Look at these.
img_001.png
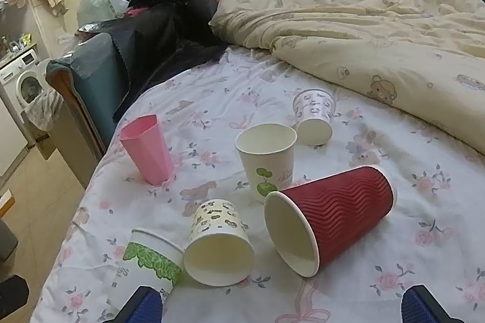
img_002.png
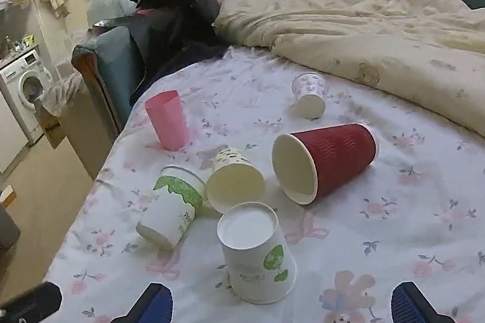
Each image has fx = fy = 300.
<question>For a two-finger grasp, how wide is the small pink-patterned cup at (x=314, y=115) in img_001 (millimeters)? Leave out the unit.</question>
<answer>56</answer>
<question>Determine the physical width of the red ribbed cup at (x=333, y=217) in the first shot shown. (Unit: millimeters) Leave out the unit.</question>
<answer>77</answer>
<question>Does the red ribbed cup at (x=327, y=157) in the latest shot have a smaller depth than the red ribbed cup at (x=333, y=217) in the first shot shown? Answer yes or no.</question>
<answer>No.</answer>
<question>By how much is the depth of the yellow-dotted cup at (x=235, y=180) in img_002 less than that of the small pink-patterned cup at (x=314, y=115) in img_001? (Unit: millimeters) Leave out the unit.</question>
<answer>74</answer>
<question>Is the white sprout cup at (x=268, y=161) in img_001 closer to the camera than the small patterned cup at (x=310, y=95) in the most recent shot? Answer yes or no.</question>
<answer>Yes.</answer>
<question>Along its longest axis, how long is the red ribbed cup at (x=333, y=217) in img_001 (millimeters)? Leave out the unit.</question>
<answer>137</answer>
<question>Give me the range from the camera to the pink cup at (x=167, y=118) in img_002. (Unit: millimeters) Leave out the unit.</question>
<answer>462</answer>
